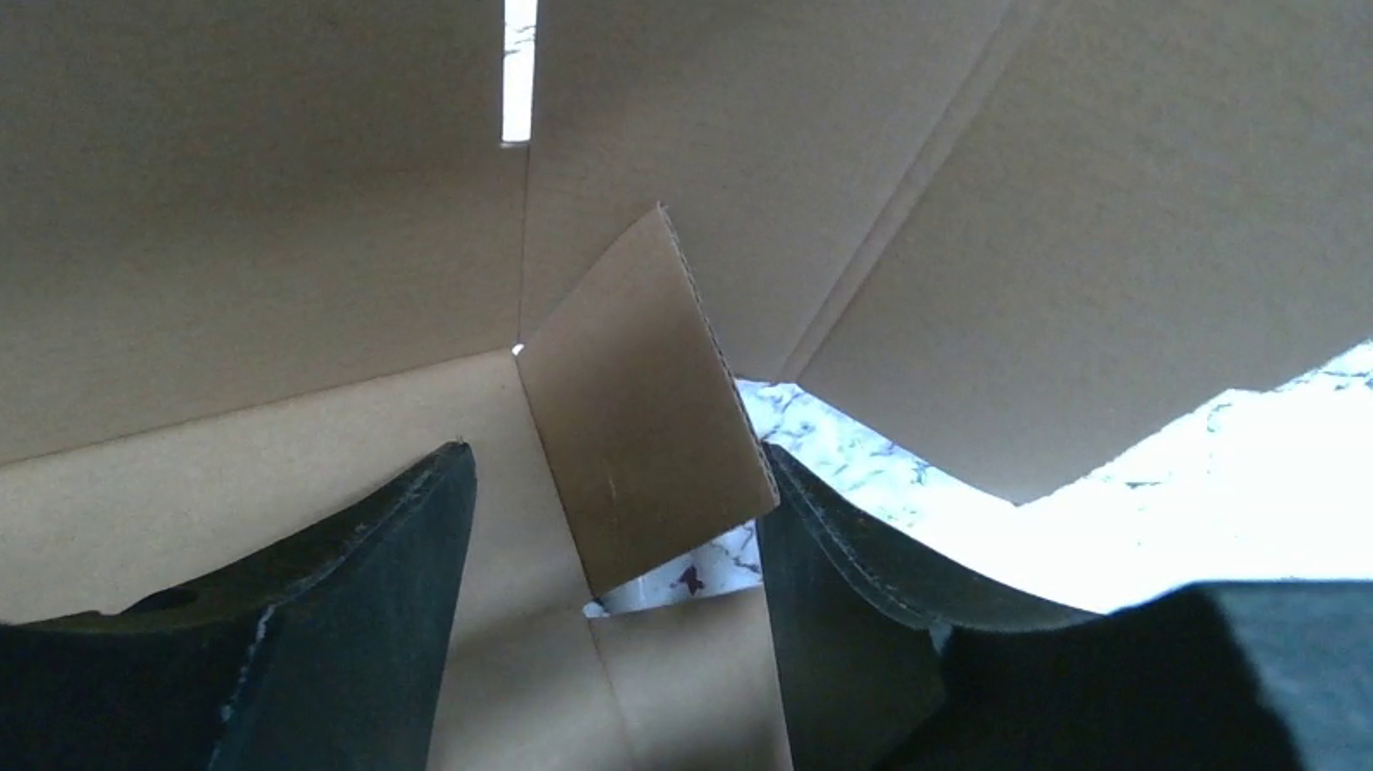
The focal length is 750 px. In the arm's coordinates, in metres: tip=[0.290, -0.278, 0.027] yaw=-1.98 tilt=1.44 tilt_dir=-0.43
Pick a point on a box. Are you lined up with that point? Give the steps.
Box: pixel (998, 152)
Going straight down, the gripper lands at: (610, 459)
Gap right in the picture ≈ 0.049 m
Gap up in the picture ≈ 0.026 m
Picture right, in the arm's axes = (cos(yaw), sin(yaw)) = (cos(-1.98), sin(-1.98)) = (-0.398, -0.917)
Picture up, in the arm's axes = (-sin(yaw), cos(yaw)) = (0.917, -0.398)
Move = gap right × picture right + gap up × picture up = 0.049 × (-0.398, -0.917) + 0.026 × (0.917, -0.398) = (0.004, -0.055) m
Goal = tip + move = (0.290, -0.278) + (0.004, -0.055) = (0.294, -0.333) m
Distance to move = √(0.004² + (-0.055)²) = 0.055 m
Lined up (within 0.02 m)? 0.055 ≥ 0.02, so no
